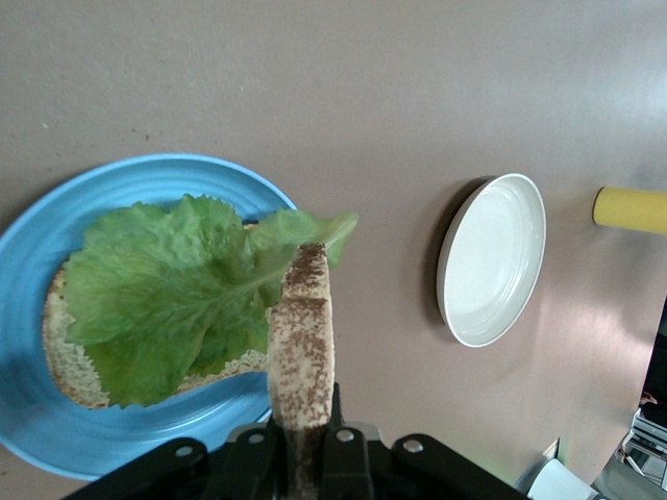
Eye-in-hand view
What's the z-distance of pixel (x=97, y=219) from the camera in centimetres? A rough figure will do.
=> roughly 21 cm
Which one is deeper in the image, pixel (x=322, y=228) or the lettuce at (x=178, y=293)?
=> pixel (x=322, y=228)
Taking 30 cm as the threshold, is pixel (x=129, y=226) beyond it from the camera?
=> no
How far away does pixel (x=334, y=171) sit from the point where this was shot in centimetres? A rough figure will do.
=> roughly 31 cm
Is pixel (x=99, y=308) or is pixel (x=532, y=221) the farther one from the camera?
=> pixel (x=532, y=221)
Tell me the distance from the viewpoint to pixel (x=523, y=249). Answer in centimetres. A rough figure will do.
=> roughly 50 cm
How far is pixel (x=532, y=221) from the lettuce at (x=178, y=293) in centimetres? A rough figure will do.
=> roughly 43 cm
